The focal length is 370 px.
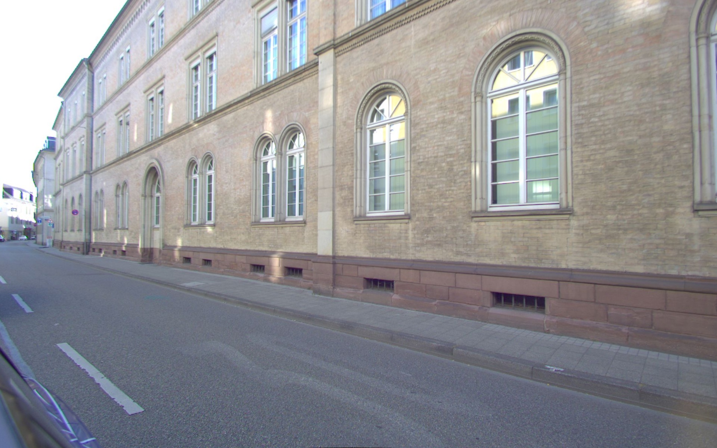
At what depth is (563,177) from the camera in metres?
5.54

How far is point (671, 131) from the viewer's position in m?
4.71

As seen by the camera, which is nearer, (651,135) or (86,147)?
(651,135)

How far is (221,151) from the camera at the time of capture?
13540 mm

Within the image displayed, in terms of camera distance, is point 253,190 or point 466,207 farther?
point 253,190

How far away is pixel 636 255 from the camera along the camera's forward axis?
192 inches

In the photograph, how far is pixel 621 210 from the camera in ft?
16.4

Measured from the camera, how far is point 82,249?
89.0 feet

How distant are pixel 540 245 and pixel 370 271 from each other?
11.2 ft

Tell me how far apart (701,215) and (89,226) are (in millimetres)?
33007

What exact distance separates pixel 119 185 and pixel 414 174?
21770 millimetres

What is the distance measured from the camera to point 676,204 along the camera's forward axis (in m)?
4.64

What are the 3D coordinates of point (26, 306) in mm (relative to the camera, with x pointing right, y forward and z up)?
(-6735, 7688, -1687)

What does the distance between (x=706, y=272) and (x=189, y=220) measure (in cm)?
1591

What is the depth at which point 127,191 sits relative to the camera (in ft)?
70.0

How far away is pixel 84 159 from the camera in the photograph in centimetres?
2783

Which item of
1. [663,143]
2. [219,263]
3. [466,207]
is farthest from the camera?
[219,263]

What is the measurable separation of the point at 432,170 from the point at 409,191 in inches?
23.9

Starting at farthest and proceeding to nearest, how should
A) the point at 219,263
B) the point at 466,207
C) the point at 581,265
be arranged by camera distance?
the point at 219,263 → the point at 466,207 → the point at 581,265

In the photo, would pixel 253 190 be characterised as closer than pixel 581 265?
No

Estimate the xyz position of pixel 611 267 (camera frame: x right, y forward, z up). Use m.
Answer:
(3.50, 5.05, -0.58)

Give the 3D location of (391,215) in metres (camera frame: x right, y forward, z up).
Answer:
(0.80, 7.79, 0.15)

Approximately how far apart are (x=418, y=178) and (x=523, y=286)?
2.71 metres
